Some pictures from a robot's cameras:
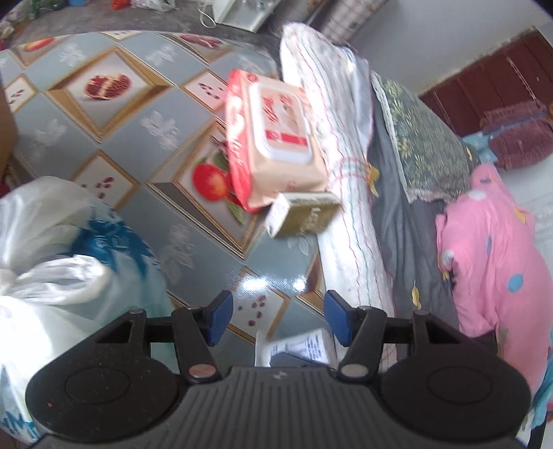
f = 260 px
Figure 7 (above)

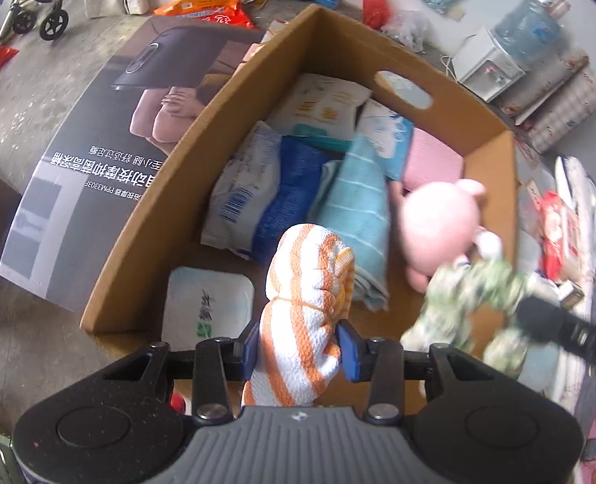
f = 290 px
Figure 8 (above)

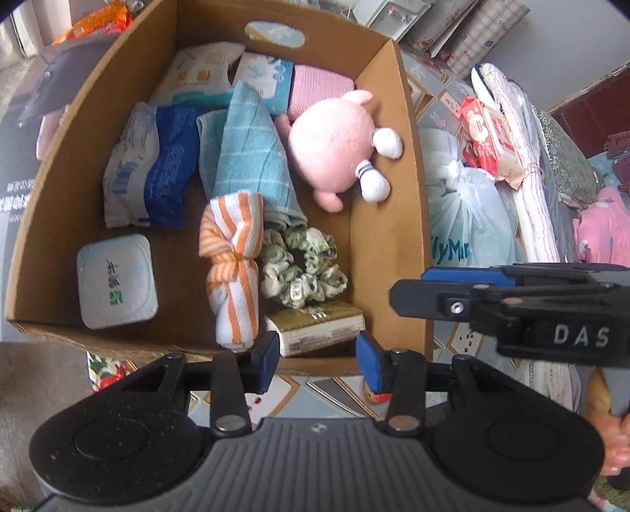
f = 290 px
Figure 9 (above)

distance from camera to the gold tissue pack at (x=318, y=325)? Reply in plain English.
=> The distance from the camera to the gold tissue pack at (x=318, y=325) is 9.0 inches.
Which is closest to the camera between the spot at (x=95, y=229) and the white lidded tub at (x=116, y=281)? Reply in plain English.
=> Checking the spot at (x=95, y=229) against the white lidded tub at (x=116, y=281), the one with less depth is the white lidded tub at (x=116, y=281).
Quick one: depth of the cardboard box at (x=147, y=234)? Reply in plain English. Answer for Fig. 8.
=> From the lens, the cardboard box at (x=147, y=234) is about 6.3 inches away.
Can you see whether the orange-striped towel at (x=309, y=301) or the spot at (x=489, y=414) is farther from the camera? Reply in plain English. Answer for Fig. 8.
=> Of the orange-striped towel at (x=309, y=301) and the spot at (x=489, y=414), the more distant from the viewpoint is the orange-striped towel at (x=309, y=301).
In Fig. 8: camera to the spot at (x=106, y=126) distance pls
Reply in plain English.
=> The estimated depth of the spot at (x=106, y=126) from the camera is 12.5 inches.
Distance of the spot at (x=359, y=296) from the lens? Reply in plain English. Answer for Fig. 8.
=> The z-distance from the camera to the spot at (x=359, y=296) is 9.6 inches.
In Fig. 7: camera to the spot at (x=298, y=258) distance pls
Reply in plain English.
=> By my estimate, the spot at (x=298, y=258) is 12.6 inches from the camera.
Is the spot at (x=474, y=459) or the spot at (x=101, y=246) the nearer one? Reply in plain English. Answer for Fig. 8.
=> Of the two, the spot at (x=474, y=459) and the spot at (x=101, y=246), the one nearest the camera is the spot at (x=474, y=459).
